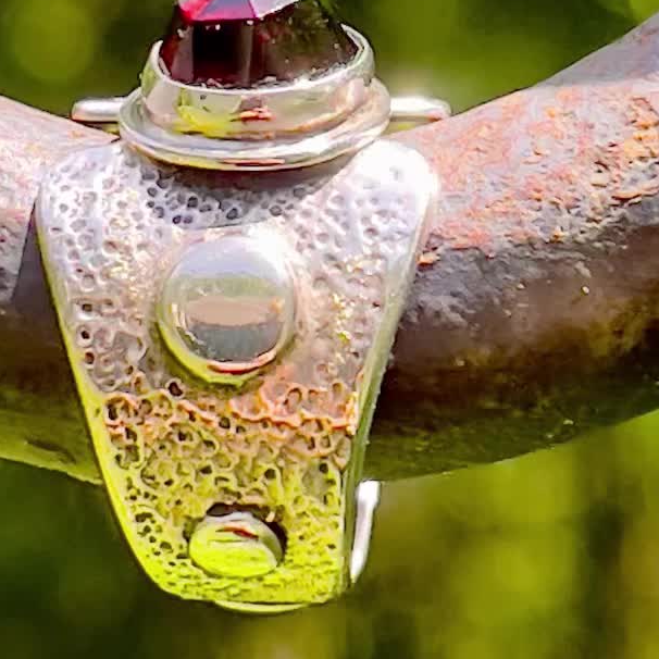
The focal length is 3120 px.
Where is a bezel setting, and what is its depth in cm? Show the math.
Pixel: (257, 117)
Endpoints: (120, 126), (388, 107)
Size in the image = sqrt((388 - 120)**2 + (126 - 107)**2) = 269 px
Physical size ~ 1.2 cm
Depth = focal length * physical size / size in the image = 3120 * 1.2 / 269 = 13.9 cm
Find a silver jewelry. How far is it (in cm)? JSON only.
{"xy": [238, 290], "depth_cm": 13.4}
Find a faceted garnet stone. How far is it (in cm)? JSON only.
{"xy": [253, 32], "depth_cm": 13.8}
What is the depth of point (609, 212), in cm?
13.5
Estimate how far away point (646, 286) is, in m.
0.135
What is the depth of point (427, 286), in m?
0.136
